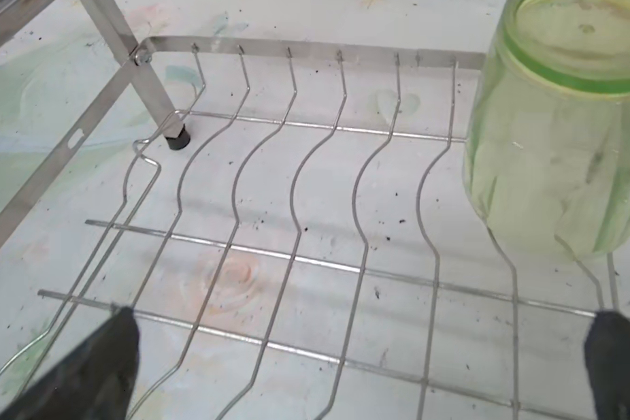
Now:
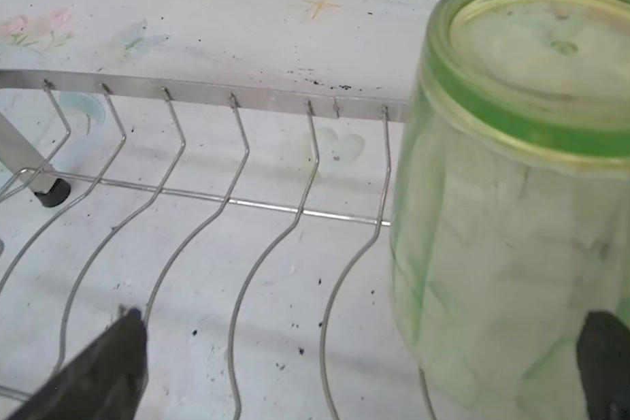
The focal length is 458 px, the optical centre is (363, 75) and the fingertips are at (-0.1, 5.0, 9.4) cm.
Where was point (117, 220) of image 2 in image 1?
[256, 141]
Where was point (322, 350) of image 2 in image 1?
[418, 217]
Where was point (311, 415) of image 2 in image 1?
[416, 252]
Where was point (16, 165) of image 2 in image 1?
[161, 113]
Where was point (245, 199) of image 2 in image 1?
[350, 126]
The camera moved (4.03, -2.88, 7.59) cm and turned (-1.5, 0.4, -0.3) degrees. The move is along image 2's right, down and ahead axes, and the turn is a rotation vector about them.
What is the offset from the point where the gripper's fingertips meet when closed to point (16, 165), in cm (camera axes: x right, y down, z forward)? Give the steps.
Match in image 1: (161, 113)
Lens distortion: small
Corrected for the turn = (161, 113) rotated by (1.5, -0.4, 0.3) degrees = (157, 100)
Shift in x = 157 - 16 = 141 px
Pixels from centre = 157 - 363 = -206 px
Depth = (focal length · move right - pixels from centre · move ahead) / shift = (458 · 4.03 - (-206) · 7.59) / 141 = (1845.74 - (-1563.54)) / 141 = 3409.28 / 141 = 24.2 cm
Right of the camera ≈ -18.3 cm
Down from the camera ≈ 4.4 cm
From the fingertips = (right, down, depth) - fingertips = (-18.3, 4.4, 24.2) - (-0.1, 5.0, 9.4) = (-18.2, -0.6, 14.8) cm
Between the fingers? no
